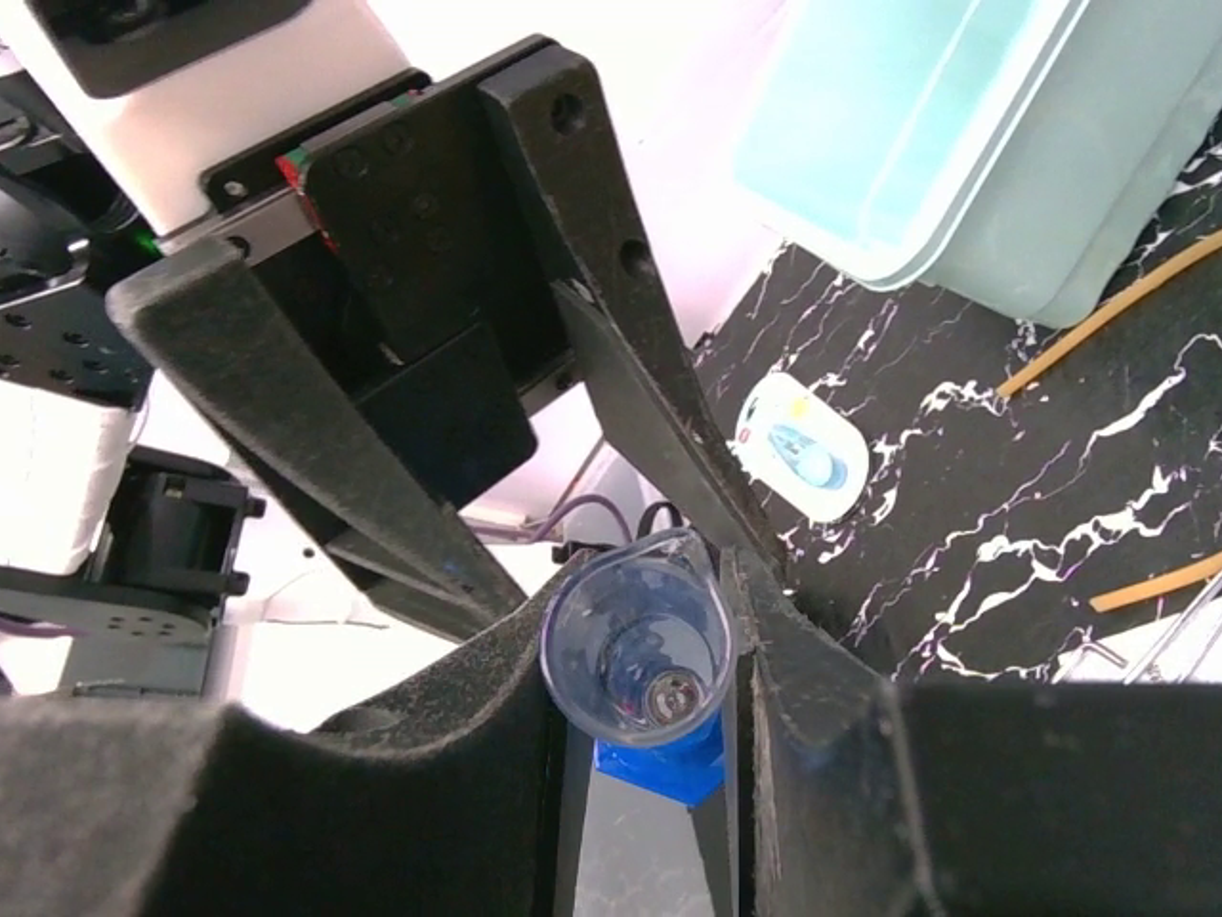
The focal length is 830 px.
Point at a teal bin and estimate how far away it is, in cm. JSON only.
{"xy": [969, 142], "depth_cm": 33.0}
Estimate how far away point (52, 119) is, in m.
0.190
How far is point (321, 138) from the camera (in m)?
0.149
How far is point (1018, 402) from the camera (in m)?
0.460
